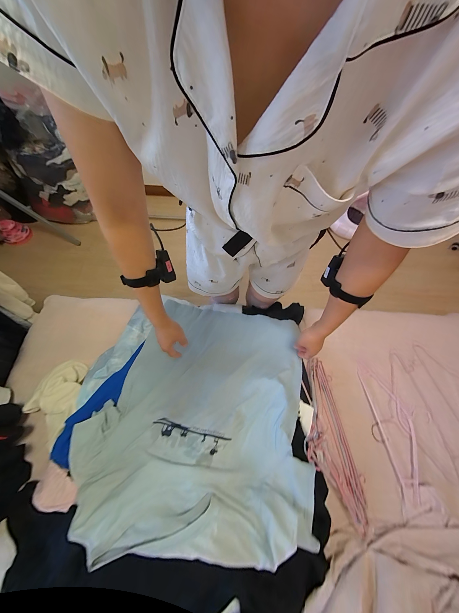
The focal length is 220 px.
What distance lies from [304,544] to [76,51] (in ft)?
2.586

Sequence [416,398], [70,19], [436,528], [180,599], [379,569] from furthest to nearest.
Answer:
[416,398], [436,528], [379,569], [180,599], [70,19]

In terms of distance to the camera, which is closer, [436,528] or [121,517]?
[121,517]

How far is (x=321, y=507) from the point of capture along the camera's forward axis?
1.719 feet

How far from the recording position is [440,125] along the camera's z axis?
6.33 inches

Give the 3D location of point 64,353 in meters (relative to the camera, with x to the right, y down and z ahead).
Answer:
(-0.570, 0.163, 0.752)

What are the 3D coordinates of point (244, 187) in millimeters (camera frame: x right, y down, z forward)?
(16, -128, 234)

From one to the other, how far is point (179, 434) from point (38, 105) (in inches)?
75.80

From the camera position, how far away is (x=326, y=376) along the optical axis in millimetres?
756

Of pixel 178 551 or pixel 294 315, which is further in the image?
pixel 294 315

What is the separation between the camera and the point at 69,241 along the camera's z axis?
1.627 m

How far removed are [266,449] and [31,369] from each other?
781mm

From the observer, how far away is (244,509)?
1.523ft

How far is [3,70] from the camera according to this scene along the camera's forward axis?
3.776 ft

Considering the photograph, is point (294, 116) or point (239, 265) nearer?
point (294, 116)

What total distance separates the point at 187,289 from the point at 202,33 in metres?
1.237

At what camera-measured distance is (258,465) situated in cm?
51.5

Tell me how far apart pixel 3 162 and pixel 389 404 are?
247.5 centimetres

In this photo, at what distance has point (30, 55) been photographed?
16.6 centimetres

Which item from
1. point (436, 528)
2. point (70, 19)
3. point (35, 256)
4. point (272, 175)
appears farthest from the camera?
point (35, 256)

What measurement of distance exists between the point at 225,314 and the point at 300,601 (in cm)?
72.7

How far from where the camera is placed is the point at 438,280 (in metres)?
1.531

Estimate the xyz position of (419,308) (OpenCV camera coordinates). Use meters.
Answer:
(1.320, 0.012, 1.507)
